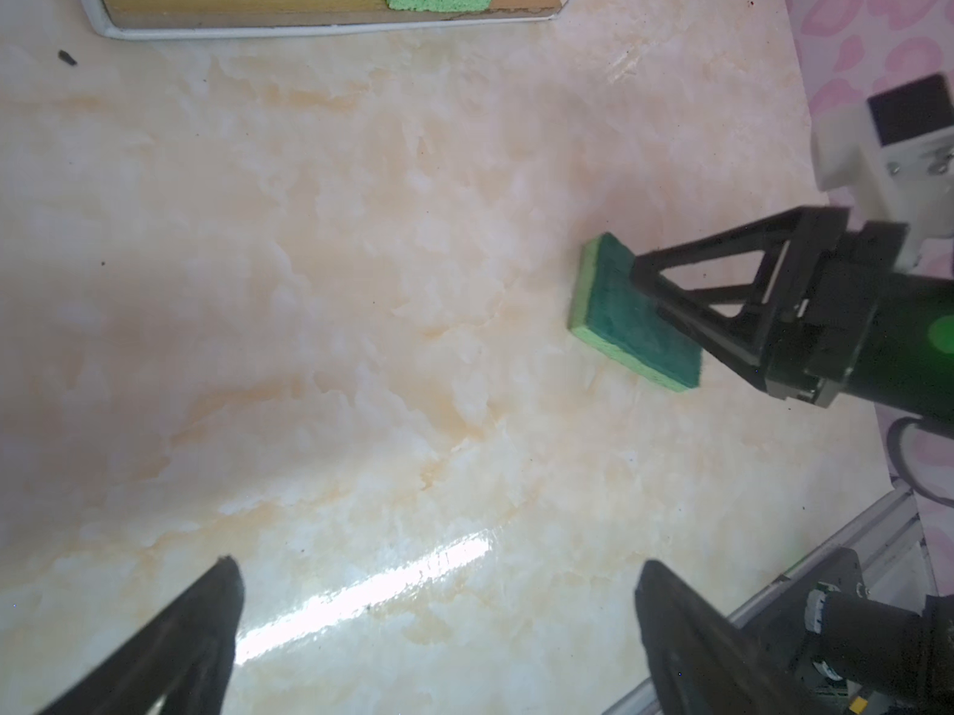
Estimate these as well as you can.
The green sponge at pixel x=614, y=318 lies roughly 233 mm from the fingertips.
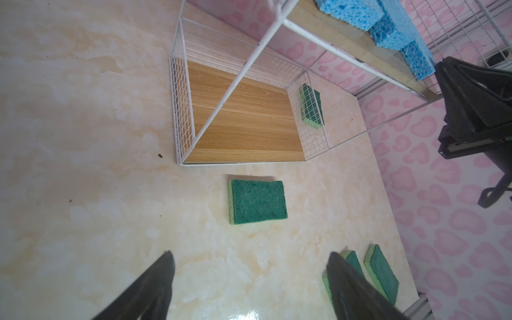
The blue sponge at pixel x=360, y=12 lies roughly 165 mm from the fingertips.
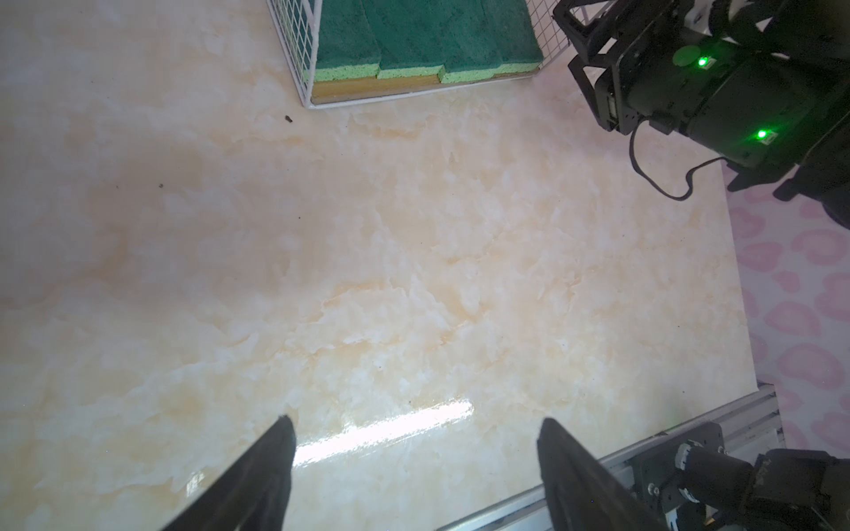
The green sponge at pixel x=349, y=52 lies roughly 273 mm from the fingertips.
